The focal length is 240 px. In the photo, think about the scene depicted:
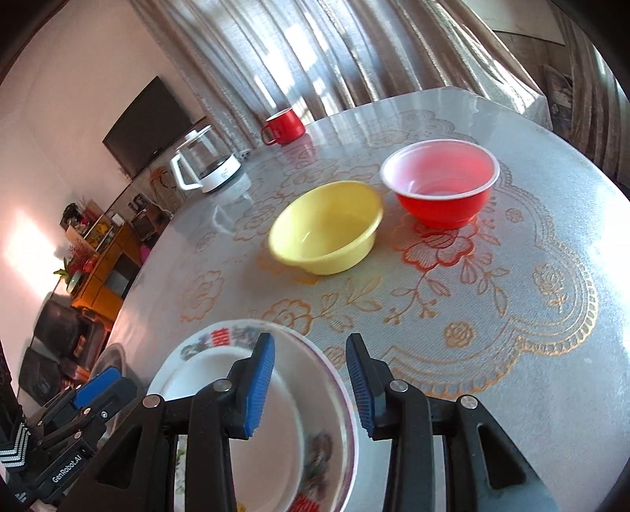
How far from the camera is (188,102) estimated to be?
1400 mm

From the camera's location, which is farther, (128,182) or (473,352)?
(128,182)

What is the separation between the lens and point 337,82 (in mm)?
1250

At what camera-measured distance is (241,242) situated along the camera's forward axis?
0.352m

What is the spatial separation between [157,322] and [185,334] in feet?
0.327

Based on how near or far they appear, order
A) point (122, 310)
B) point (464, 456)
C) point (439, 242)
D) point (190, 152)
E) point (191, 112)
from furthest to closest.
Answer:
1. point (191, 112)
2. point (190, 152)
3. point (122, 310)
4. point (439, 242)
5. point (464, 456)

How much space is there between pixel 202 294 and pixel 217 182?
39.2 centimetres

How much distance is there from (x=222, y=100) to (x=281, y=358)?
193.7 centimetres

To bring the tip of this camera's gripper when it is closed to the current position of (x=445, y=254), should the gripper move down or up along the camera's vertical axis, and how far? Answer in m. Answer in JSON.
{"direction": "up", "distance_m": 0.055}

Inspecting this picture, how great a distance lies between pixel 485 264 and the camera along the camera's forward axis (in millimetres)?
161

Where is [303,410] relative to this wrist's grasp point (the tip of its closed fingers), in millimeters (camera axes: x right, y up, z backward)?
(-4, -40, 7)

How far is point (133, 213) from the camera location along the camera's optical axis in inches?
87.16

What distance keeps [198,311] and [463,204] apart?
31.6 cm

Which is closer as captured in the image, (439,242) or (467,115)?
(439,242)

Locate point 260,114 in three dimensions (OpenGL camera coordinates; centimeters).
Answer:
(-35.5, 119.0, -149.5)

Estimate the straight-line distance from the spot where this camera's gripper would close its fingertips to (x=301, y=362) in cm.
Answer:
2.1

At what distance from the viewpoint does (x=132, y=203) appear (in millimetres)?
2120

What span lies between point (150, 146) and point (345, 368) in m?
2.446

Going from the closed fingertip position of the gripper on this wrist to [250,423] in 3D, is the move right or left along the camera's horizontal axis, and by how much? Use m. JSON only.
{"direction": "left", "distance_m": 0.020}

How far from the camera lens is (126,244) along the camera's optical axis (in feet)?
7.559

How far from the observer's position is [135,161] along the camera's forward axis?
5.706ft

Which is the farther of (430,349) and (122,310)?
(122,310)

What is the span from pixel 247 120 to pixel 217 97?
1.054 ft

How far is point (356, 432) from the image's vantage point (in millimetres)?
103

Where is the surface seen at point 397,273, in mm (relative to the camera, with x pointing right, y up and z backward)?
(75, 2, -198)

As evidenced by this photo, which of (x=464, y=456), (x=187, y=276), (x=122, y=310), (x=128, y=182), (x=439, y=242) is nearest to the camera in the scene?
(x=464, y=456)

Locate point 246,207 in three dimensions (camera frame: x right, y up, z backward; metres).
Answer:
(-0.115, 0.124, -0.427)
